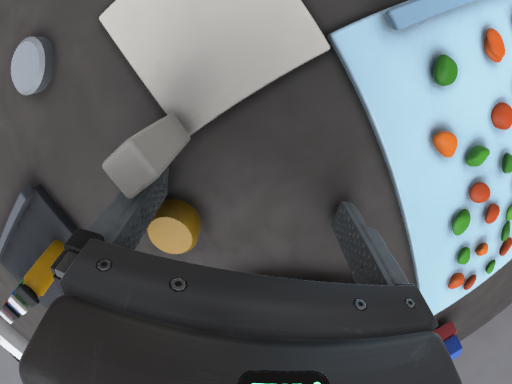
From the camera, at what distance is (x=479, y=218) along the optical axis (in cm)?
16.2

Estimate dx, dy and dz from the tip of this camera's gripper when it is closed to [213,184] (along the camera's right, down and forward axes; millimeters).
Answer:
(-26, -8, 1)

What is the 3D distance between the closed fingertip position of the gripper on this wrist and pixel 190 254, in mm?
73

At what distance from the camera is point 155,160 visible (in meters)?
0.084

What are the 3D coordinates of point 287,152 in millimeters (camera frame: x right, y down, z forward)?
(19, -24, 145)

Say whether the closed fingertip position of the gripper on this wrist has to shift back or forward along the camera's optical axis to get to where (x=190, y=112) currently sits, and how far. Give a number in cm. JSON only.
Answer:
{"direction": "back", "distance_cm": 2.8}

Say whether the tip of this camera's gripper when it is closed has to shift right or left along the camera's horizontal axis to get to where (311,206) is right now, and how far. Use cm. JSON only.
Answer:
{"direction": "right", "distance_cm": 3.8}

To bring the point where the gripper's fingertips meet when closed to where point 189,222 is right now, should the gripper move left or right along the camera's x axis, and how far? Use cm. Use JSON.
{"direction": "left", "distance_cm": 4.1}

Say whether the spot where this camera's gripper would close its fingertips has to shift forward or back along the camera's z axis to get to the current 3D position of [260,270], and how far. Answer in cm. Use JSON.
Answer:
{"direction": "forward", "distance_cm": 3.7}

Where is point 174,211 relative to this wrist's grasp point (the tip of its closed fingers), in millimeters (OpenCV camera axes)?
(-50, 8, -6)

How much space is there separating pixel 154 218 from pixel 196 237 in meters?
0.030

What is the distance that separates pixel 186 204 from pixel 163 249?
1.39 inches

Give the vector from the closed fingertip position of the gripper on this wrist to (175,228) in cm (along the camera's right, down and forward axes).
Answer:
(-5.0, 1.9, -0.4)

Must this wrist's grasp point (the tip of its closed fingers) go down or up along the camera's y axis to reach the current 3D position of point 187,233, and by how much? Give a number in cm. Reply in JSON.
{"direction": "down", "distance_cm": 2.3}

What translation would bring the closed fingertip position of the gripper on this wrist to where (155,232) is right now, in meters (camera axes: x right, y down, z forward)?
(-0.065, 0.023, -0.003)

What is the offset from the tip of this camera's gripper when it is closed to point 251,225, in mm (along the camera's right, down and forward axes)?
(-3, 20, 16)

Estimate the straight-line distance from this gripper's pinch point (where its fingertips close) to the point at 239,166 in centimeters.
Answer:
2.2

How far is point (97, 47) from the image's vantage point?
11.0 centimetres

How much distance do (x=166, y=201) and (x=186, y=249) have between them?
0.114 feet

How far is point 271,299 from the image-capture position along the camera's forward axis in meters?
0.058
